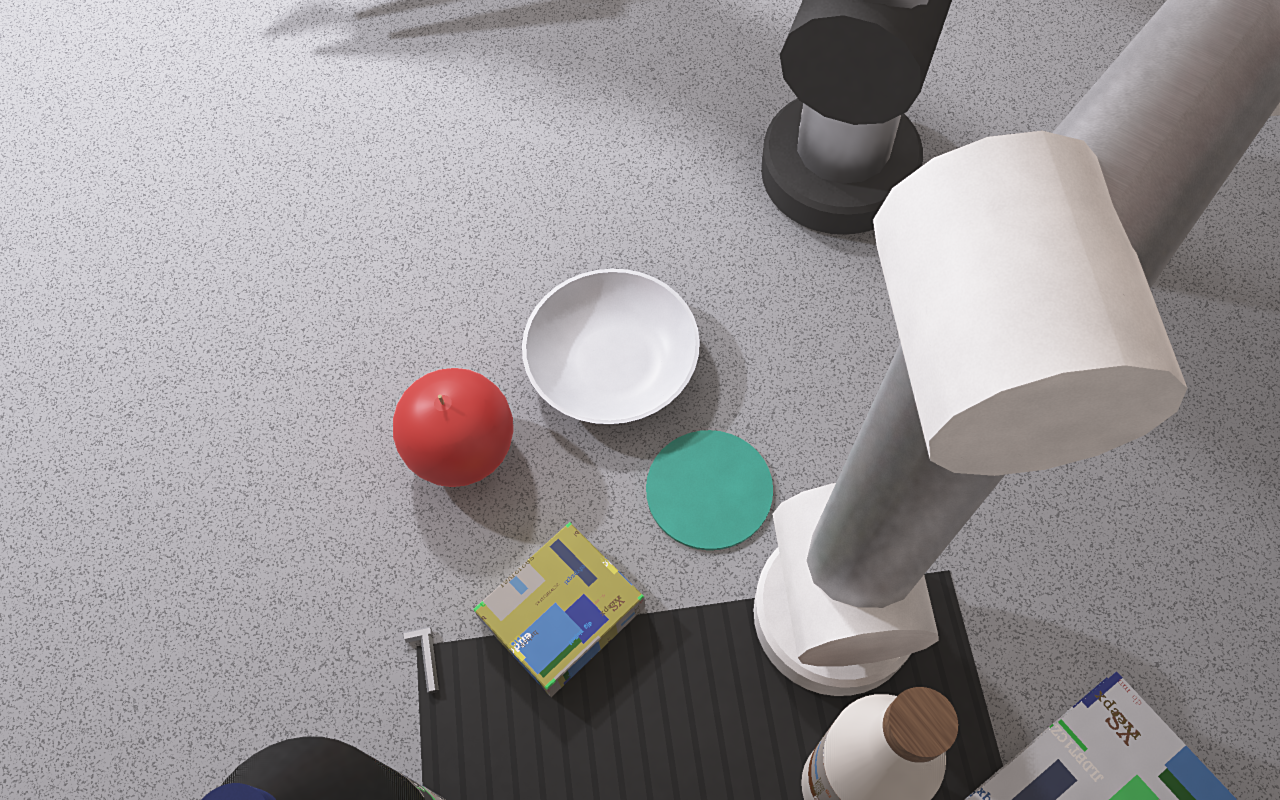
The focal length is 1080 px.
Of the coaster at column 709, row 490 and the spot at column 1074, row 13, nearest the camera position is the coaster at column 709, row 490.
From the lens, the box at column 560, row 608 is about 711 millimetres away.
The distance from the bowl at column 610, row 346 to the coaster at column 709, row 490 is 139 millimetres.
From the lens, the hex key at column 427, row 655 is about 720 millimetres away.
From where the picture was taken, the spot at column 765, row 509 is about 761 millimetres away.
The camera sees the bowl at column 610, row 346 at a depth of 824 millimetres.
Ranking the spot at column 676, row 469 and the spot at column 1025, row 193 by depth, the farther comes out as the spot at column 676, row 469.
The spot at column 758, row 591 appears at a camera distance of 706 millimetres.
